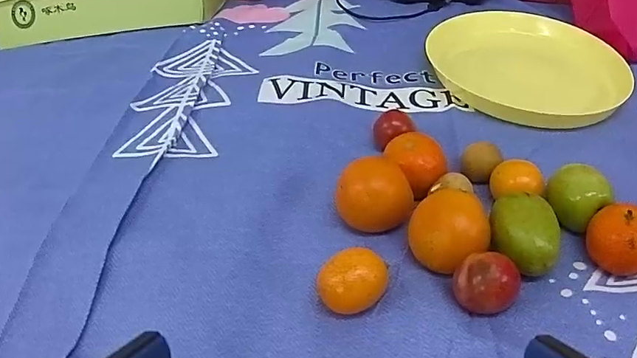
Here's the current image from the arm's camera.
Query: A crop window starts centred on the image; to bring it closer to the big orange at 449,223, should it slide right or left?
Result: Right
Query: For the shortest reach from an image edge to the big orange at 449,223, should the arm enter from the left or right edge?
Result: Right
